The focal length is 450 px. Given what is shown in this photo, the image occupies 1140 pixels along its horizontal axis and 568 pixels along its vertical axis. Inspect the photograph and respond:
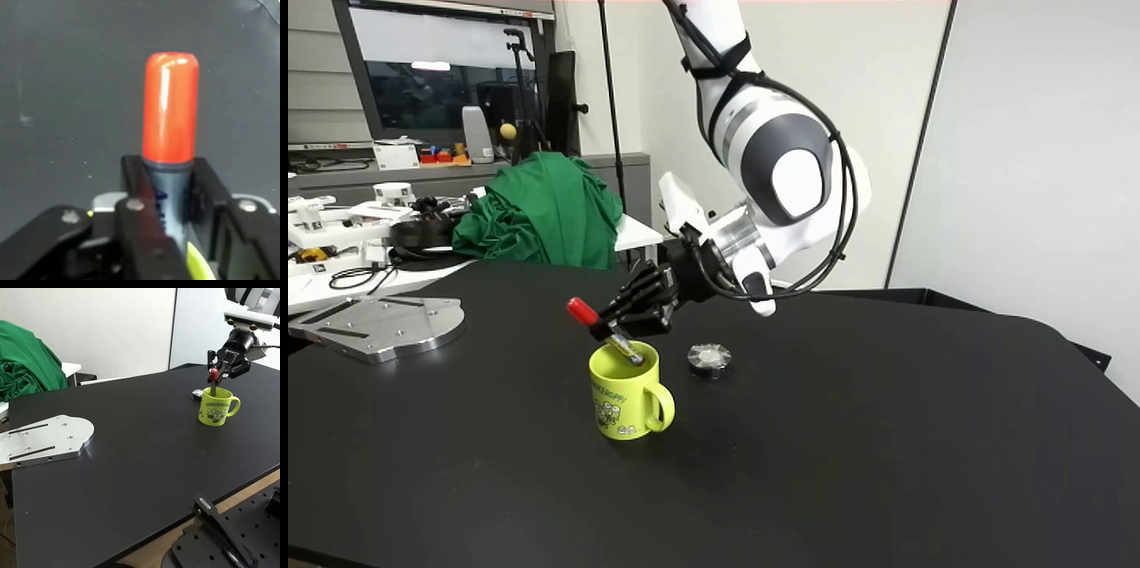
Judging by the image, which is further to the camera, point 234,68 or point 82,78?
point 234,68

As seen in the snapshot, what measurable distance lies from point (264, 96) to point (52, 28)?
207 millimetres

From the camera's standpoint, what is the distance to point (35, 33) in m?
0.42

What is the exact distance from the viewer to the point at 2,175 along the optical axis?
1.033ft

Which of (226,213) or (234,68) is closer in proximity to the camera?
(226,213)

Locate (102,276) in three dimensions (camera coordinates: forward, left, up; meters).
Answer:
(0.122, 0.010, -0.037)

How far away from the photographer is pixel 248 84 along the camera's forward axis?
0.43 meters

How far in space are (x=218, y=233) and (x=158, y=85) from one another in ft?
0.17

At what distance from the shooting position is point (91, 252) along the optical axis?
0.388 feet

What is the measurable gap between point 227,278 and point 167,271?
4.3 cm

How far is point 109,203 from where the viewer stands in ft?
0.46

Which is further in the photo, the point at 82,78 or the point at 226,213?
the point at 82,78

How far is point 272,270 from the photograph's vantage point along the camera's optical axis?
97 mm

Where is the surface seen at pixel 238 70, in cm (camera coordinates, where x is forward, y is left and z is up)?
(43.9, -9.1, 6.6)

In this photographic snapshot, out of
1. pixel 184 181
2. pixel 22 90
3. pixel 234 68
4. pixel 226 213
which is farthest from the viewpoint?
pixel 234 68

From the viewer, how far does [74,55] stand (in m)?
0.41

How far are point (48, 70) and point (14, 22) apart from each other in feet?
0.24

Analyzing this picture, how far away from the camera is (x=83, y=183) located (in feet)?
1.07

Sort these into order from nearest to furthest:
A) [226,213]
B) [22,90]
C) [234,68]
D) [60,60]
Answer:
[226,213] → [22,90] → [60,60] → [234,68]

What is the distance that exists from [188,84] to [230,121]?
0.24 m

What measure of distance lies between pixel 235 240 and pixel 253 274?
0.02 meters

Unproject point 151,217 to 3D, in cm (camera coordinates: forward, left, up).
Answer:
(12.3, -0.3, -2.1)

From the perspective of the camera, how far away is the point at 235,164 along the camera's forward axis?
0.36 m
